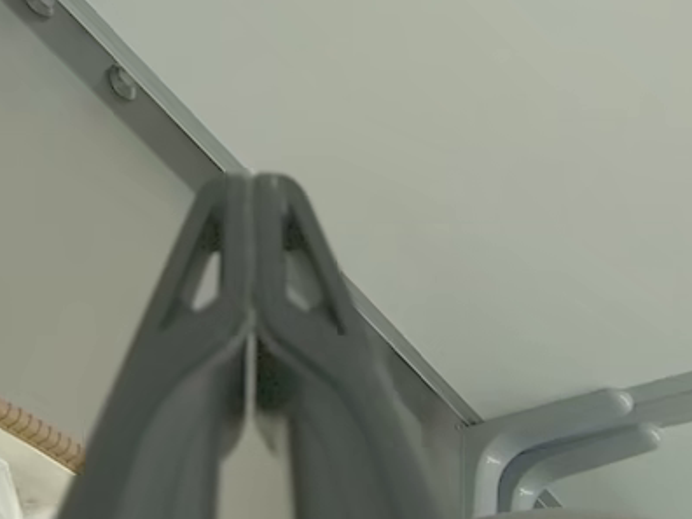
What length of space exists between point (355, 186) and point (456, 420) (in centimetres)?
37.4

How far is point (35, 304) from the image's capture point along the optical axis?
24.70 inches

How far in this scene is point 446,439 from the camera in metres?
1.033

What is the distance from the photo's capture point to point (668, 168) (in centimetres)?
72.7

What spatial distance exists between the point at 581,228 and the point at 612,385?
22.5 cm

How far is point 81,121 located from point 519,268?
42.9 cm

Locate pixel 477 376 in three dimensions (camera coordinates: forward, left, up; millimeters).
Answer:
(951, -139, -121)

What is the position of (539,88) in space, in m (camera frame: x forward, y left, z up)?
(0.683, -0.152, 0.137)

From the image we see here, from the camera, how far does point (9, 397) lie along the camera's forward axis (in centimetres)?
58.5

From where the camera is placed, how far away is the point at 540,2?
0.628 metres

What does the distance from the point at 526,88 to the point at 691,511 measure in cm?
63.1

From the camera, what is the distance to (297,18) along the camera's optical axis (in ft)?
2.158

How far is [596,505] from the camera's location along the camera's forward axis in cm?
109.5

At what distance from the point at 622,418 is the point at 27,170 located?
2.143 ft

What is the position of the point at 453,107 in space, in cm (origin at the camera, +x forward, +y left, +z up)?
(70.4, -8.9, 12.6)

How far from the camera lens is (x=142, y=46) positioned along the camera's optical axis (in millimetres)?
691

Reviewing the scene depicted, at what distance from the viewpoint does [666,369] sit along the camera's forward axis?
0.907 metres
